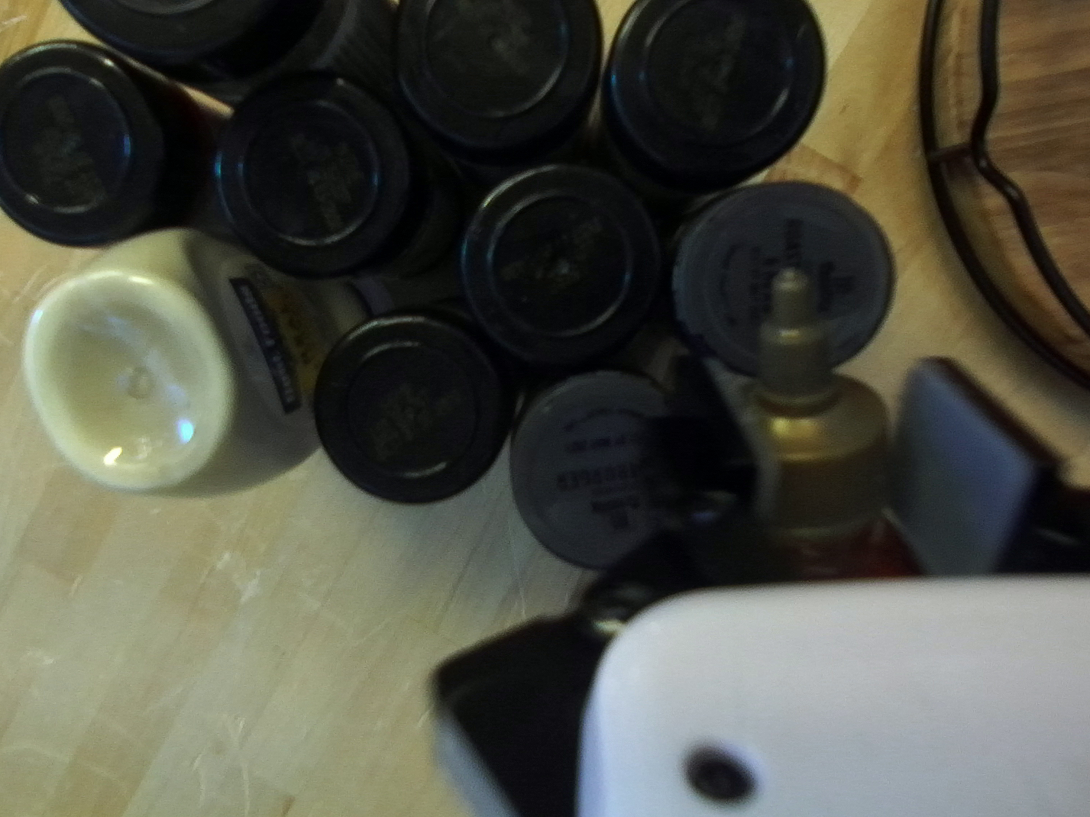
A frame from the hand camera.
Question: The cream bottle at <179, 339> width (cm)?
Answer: 6.0 centimetres

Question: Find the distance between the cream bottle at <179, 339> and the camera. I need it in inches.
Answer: 5.9 inches

